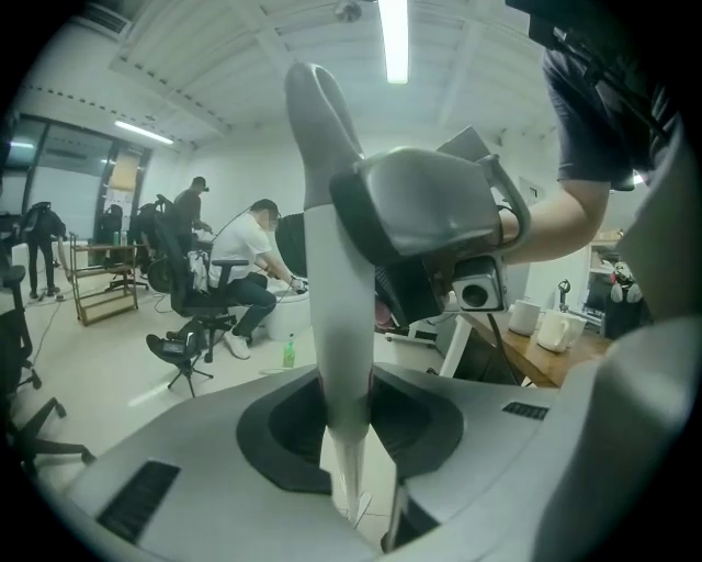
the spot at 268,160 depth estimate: 2.03 m.
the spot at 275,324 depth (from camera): 1.34 m.
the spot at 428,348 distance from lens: 1.69 m.
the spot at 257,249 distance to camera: 1.07 m.
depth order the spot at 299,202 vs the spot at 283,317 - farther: The spot at 299,202.
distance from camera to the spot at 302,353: 1.29 m.
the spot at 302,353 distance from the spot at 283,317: 0.35 m.
